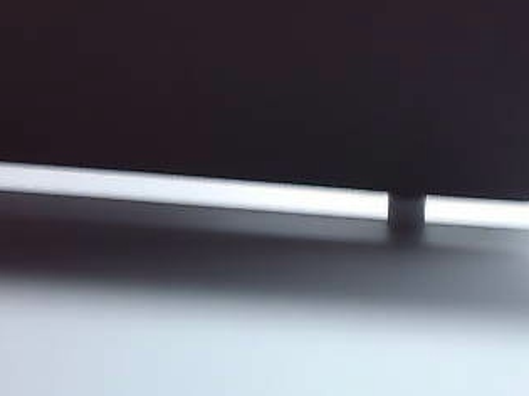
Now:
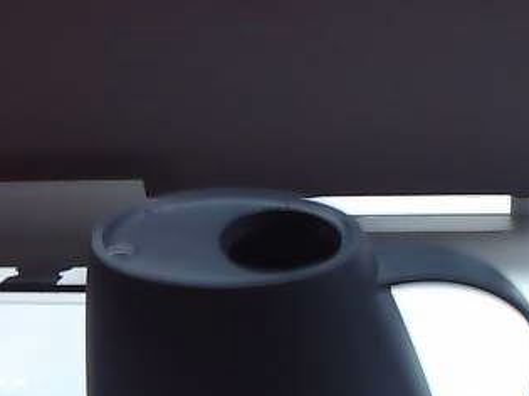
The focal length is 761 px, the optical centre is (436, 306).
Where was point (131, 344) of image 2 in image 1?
out of view
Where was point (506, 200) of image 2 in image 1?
[382, 201]
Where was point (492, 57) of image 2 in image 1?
out of view
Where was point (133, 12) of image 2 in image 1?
out of view
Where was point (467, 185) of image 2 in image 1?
[328, 174]
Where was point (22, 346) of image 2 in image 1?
out of view
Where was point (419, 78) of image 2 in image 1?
[260, 6]
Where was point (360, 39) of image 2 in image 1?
out of view
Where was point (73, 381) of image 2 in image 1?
out of view
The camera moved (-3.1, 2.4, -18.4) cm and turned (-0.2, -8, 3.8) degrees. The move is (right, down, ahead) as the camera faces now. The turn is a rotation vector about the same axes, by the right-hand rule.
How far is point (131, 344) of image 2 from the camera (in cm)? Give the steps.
In image 1: out of view, so can't triangulate
Depth by eye ≈ 22.9 cm
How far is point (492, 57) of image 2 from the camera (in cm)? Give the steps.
In image 1: out of view, so can't triangulate
Depth by eye ≈ 57.4 cm
